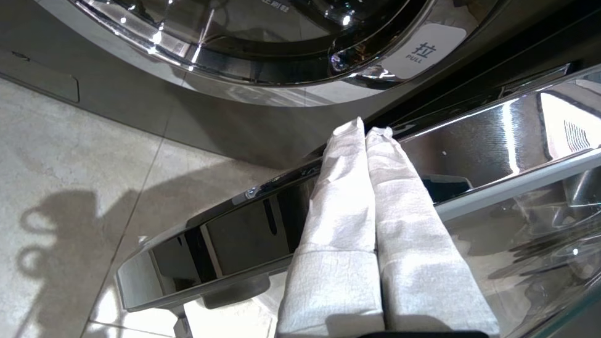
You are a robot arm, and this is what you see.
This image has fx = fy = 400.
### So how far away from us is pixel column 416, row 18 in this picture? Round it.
Around 0.40 meters

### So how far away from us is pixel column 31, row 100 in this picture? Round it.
Around 0.79 meters

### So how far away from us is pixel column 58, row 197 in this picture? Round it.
Around 0.77 meters

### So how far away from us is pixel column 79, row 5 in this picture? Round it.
Around 0.47 meters

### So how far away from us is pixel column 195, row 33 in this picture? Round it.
Around 0.51 meters

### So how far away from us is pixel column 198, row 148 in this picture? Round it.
Around 0.90 meters

